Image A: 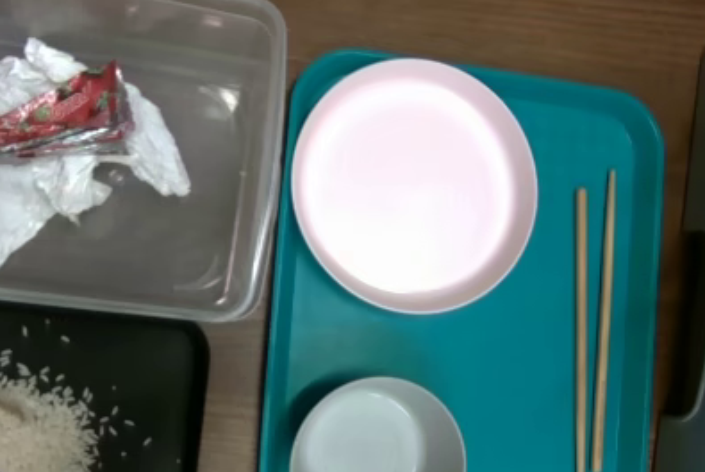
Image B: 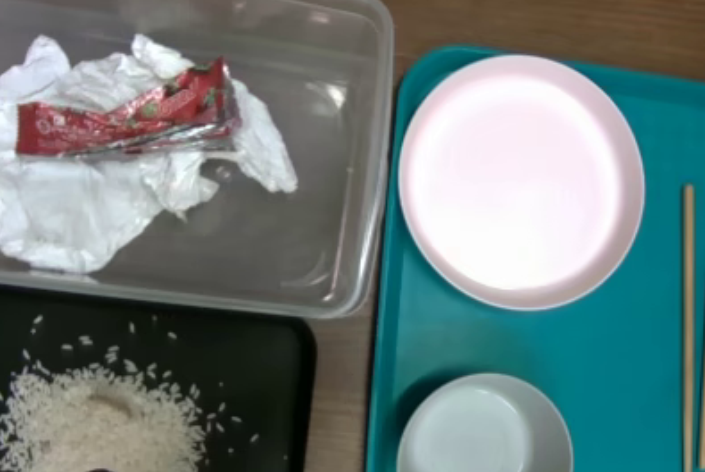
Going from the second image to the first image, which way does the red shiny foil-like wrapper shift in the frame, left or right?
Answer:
left
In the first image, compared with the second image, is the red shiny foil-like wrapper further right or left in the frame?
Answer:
left
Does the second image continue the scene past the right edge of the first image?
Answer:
no
